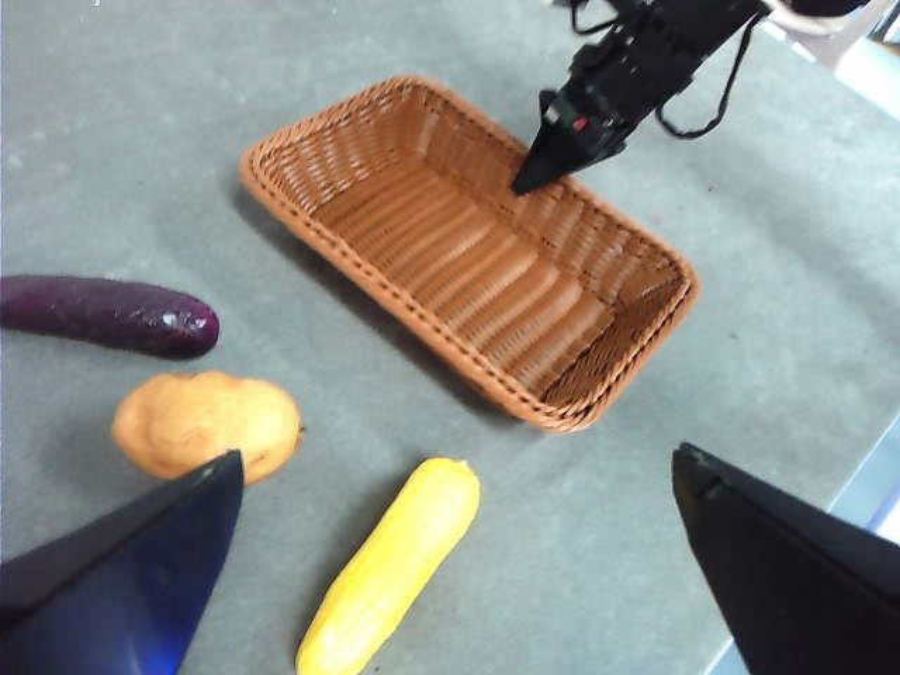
Looking at the picture, is the yellow corn cob to the right or to the left of the fingertips?
(A) left (B) right
(A) left
Relative to the wicker basket at x=542, y=291, is the yellow corn cob on the left or the right in the image?
(A) right (B) left
(B) left
Left or right: in which direction does the eggplant need to move to be horizontally centred, with the camera kept still?
(A) left (B) right
(B) right
To put the yellow corn cob at the wicker basket at x=542, y=291, which way in the frame must it move? Pick up or down.
(A) down (B) up
(B) up
Does sliding the yellow corn cob across to the wicker basket at x=542, y=291 bring it closer to the camera or take it farther from the camera?
(A) closer (B) farther
(B) farther
